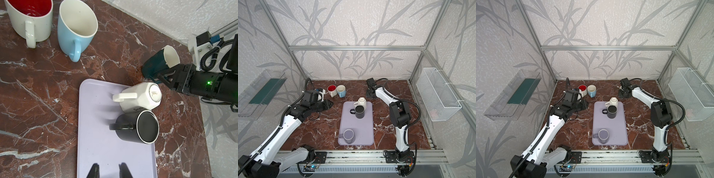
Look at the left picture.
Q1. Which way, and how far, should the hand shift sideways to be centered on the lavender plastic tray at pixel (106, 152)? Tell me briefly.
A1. Estimate: 0.3 inches left.

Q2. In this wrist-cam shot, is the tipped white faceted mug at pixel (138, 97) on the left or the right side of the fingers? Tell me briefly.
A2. right

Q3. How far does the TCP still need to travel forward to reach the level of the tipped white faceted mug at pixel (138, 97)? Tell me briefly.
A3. About 8.8 inches.

